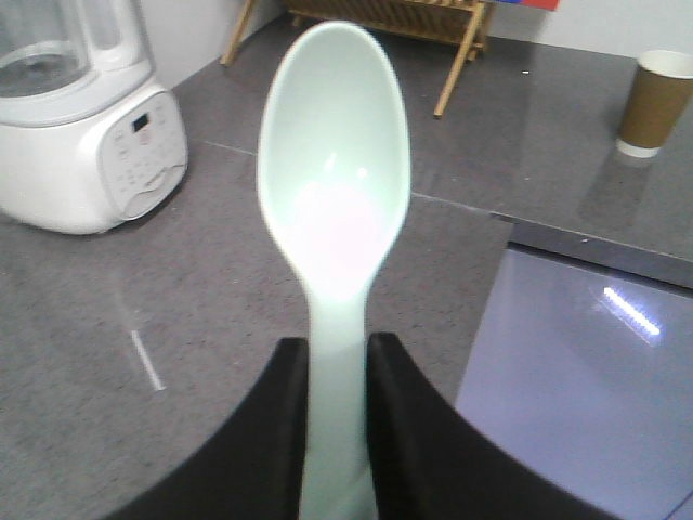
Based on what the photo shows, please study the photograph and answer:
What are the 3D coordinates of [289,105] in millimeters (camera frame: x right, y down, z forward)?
(-11, -35, 142)

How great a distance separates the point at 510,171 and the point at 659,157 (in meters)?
0.226

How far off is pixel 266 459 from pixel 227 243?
2.018 feet

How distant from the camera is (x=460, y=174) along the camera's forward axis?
77.2 cm

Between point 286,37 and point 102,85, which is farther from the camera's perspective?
point 286,37

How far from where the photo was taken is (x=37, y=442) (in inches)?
18.98

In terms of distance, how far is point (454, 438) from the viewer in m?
0.078

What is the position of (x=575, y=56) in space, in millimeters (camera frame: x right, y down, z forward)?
(478, -359, 1067)

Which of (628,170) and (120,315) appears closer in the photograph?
(120,315)

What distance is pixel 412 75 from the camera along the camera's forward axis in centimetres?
101.9

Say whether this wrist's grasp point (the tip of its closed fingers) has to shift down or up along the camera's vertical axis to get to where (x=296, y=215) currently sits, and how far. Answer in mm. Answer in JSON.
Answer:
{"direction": "up", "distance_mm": 36}

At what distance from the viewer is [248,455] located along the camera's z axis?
0.074 meters

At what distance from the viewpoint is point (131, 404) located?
50.8cm

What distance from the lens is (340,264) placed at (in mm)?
143

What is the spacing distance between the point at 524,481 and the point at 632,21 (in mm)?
1187

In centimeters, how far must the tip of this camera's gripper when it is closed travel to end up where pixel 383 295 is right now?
48.5

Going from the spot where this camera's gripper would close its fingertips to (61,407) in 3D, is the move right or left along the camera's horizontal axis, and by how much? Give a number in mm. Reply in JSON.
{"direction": "left", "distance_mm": 253}

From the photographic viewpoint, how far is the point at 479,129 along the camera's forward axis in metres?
0.869

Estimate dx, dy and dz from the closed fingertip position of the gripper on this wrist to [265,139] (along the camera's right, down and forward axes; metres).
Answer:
(-0.018, -0.056, 0.020)

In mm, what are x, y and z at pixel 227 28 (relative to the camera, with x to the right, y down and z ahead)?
(-211, -425, 1093)

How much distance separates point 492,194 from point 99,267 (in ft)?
1.683

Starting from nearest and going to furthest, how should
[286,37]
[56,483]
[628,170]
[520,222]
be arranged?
[56,483], [520,222], [628,170], [286,37]

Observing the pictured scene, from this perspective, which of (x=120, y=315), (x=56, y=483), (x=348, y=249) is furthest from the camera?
(x=120, y=315)

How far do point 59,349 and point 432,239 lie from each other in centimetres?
43.5

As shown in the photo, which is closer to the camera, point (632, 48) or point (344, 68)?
point (344, 68)

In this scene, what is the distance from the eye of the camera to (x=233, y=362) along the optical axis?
0.539 metres

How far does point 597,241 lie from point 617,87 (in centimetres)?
44.2
